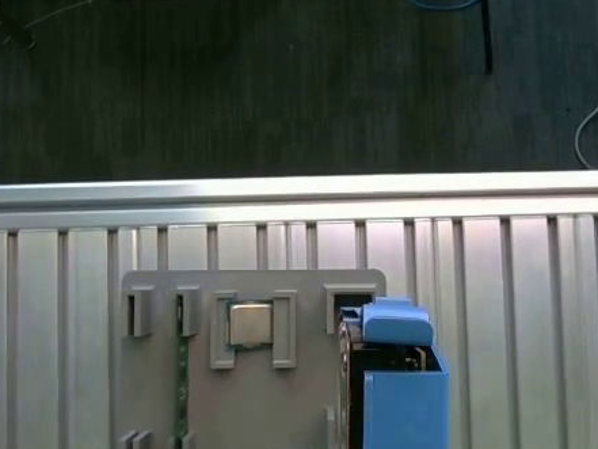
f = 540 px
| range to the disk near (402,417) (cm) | 11.7 |
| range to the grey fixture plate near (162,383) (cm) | 41.5 |
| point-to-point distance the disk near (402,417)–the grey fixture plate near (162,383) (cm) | 33.4 |
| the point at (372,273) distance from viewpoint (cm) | 41.9 |
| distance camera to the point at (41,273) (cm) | 44.0 |
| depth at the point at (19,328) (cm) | 43.5 |
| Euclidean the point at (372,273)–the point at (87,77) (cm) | 110.4 |
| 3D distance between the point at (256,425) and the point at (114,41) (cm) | 114.1 |
